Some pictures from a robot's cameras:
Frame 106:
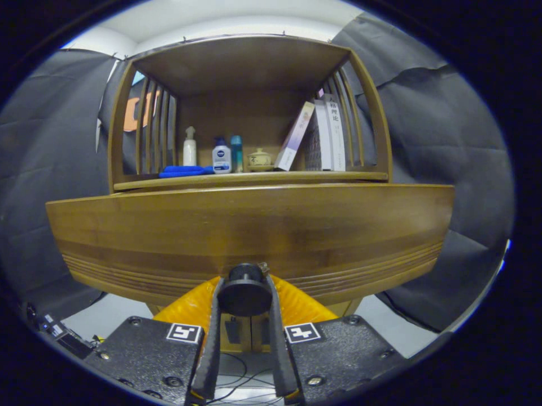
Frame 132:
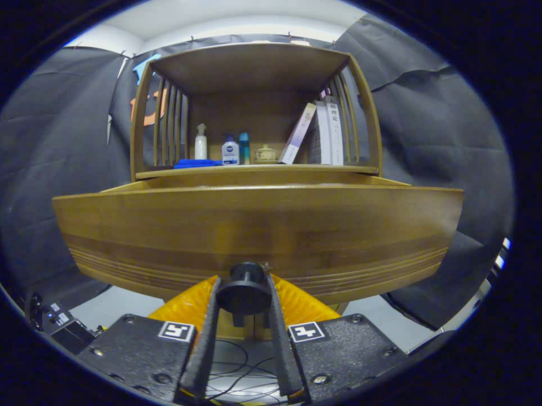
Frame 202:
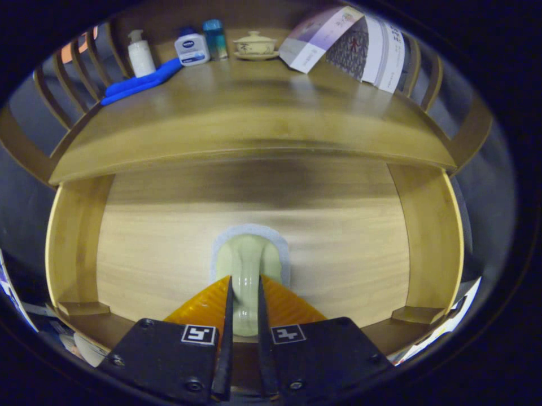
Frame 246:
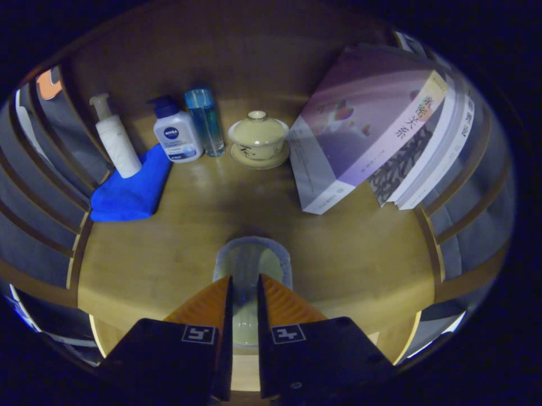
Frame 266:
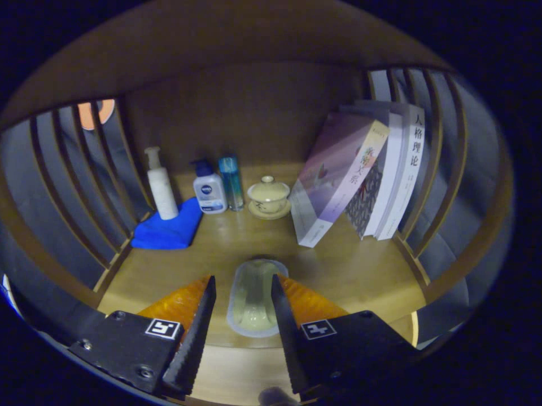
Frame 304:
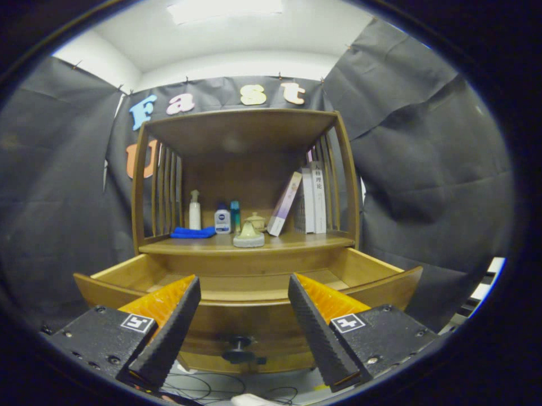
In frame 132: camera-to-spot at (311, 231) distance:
6.0 in
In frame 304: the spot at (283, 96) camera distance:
44.3 in
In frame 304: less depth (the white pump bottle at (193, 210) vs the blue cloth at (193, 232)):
the blue cloth
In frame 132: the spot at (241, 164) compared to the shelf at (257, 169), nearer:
the shelf at (257, 169)
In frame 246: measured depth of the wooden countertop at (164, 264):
6.7 in
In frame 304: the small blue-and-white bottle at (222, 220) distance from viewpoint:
26.4 in
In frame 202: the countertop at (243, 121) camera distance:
5.2 in
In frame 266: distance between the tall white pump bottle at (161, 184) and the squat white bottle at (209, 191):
4.3 in
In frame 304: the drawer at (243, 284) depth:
15.8 in
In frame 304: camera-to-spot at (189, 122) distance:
16.3 in
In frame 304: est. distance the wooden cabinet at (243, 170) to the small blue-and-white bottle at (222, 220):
9.8 in
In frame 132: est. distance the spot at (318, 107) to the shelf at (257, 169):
13.8 in
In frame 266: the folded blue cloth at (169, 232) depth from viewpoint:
11.9 in
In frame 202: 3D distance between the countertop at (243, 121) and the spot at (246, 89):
3.0 in
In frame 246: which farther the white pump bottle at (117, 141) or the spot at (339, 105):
the white pump bottle at (117, 141)
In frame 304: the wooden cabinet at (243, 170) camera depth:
28.8 in
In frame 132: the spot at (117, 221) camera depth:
5.2 in
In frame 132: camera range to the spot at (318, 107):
18.8 in
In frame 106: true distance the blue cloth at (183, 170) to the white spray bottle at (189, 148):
5.3 in
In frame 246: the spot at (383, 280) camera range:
6.4 in
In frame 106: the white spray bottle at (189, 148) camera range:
21.0 in
